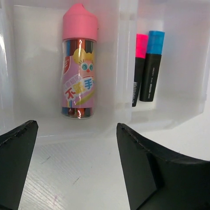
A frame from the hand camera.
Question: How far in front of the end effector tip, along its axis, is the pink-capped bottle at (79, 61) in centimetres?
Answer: 8.2 centimetres more.

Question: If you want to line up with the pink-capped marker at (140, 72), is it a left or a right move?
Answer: Should be right.

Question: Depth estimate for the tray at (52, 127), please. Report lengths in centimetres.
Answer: Roughly 22.1 centimetres.

